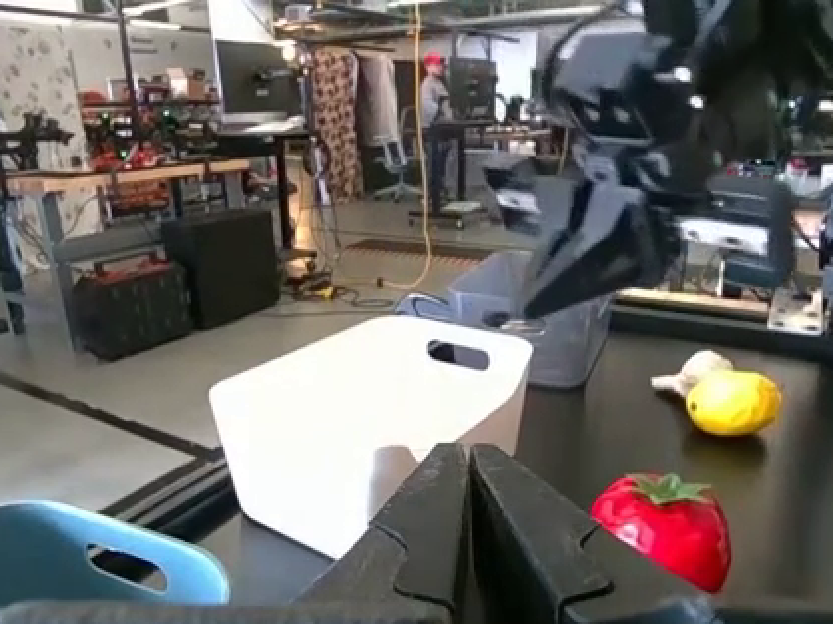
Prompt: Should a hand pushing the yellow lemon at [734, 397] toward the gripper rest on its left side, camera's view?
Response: no

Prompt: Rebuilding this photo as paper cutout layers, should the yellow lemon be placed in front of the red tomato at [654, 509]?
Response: no

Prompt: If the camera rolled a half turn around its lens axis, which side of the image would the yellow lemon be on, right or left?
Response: left

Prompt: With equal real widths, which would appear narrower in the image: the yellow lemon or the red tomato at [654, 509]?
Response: the yellow lemon

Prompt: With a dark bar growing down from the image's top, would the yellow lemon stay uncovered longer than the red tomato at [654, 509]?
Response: no

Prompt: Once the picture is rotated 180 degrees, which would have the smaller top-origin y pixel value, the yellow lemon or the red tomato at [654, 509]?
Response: the red tomato

